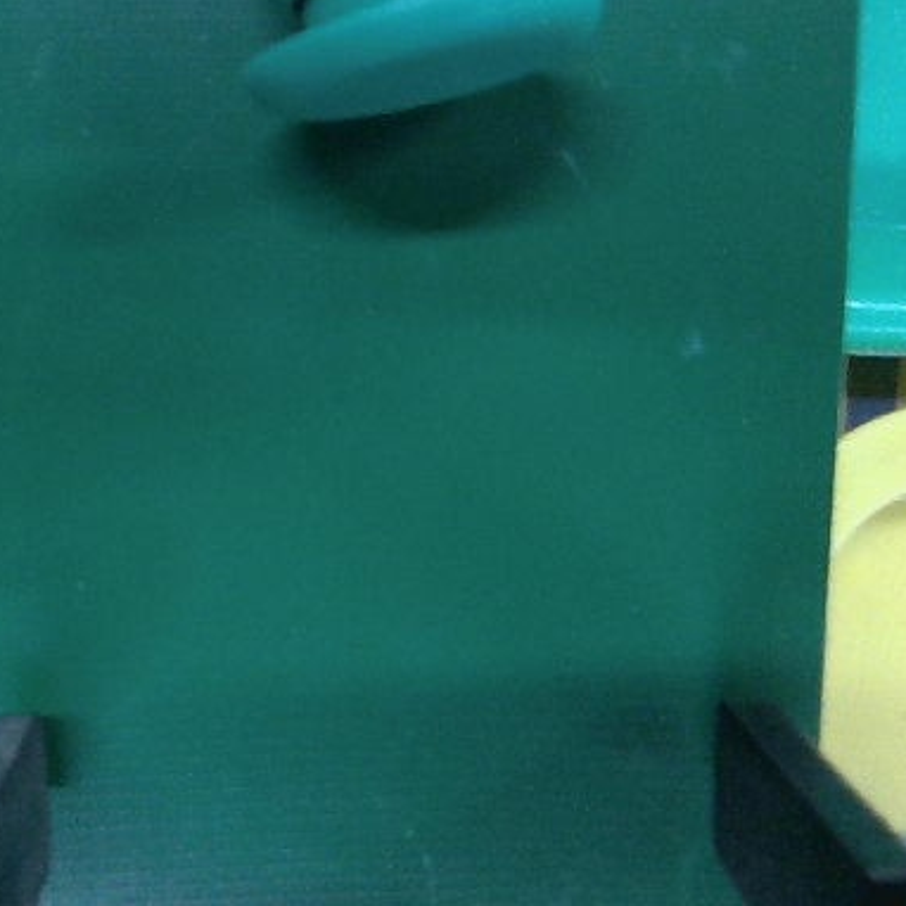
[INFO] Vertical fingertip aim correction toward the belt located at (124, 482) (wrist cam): up
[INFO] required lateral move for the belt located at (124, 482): left
